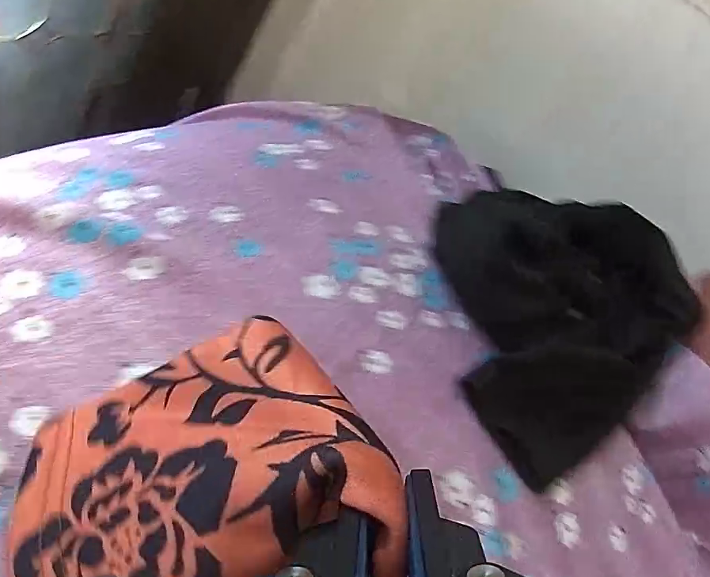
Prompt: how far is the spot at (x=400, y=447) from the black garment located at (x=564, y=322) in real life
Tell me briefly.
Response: Around 175 mm, point to point.

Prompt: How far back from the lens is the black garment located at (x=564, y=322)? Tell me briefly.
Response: The depth is 360 mm.

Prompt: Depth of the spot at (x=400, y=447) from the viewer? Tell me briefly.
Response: 281 mm or so.

